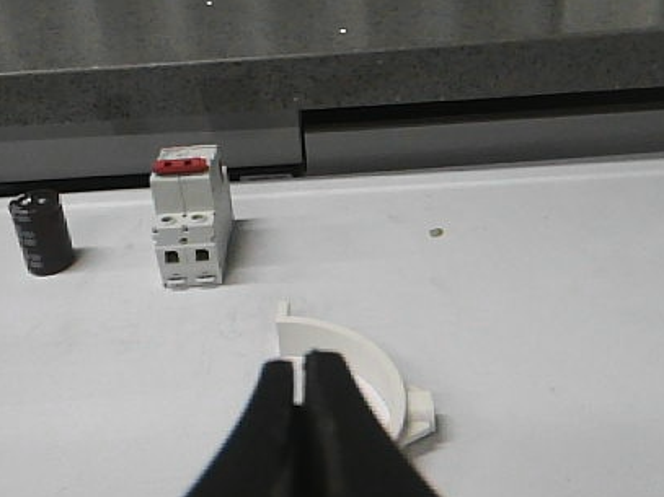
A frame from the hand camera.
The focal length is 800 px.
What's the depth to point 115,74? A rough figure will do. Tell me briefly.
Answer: Measured from the camera, point 115,74 is 53 centimeters away.
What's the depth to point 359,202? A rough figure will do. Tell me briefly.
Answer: Measured from the camera, point 359,202 is 54 centimeters away.
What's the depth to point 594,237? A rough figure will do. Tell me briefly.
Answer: Measured from the camera, point 594,237 is 48 centimeters away.
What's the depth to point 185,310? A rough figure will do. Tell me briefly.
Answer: Measured from the camera, point 185,310 is 45 centimeters away.
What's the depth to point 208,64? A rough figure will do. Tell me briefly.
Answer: Measured from the camera, point 208,64 is 53 centimeters away.
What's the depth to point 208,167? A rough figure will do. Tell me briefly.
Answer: Measured from the camera, point 208,167 is 45 centimeters away.
